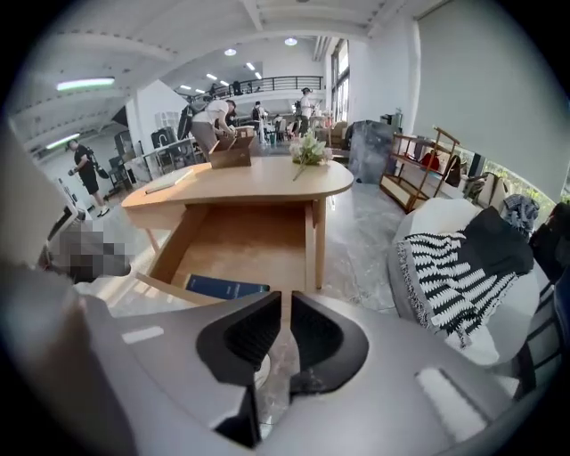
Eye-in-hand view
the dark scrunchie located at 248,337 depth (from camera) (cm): no dark scrunchie in view
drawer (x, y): 240,246
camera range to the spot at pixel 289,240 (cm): 32
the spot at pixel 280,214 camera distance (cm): 39
